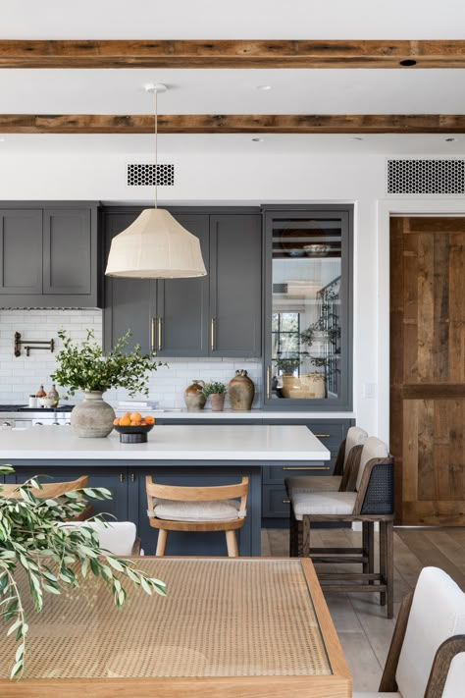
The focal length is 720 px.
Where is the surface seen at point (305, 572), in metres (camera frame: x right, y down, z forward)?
(0.20, 0.61, 1.98)

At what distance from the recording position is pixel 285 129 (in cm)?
488

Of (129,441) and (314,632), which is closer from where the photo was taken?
(314,632)

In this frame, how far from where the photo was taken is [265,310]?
585cm

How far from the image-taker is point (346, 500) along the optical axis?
374 centimetres

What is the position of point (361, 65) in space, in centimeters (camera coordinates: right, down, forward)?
(66, -144, 367)

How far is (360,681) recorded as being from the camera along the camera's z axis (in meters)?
2.97

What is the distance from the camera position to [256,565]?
6.73 feet

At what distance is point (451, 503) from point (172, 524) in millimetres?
3356

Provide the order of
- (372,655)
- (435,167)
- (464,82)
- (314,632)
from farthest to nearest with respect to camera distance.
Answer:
(435,167) → (464,82) → (372,655) → (314,632)

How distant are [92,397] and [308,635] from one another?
2571 millimetres

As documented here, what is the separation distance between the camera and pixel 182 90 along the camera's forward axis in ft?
14.3

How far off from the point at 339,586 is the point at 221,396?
7.87 ft

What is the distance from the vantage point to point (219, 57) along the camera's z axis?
3594 millimetres

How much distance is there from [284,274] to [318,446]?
2536 millimetres

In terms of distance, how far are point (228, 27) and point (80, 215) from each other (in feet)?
8.61

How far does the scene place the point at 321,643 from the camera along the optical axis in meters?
1.50

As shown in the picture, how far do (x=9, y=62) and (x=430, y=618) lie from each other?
10.7 feet

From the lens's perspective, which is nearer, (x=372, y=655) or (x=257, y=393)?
(x=372, y=655)

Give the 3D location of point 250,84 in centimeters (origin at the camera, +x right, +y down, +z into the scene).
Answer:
(11, -155, 425)

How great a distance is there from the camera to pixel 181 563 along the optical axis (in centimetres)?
207

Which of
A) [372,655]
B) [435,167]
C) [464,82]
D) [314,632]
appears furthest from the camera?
[435,167]

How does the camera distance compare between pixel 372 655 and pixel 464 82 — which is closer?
pixel 372 655
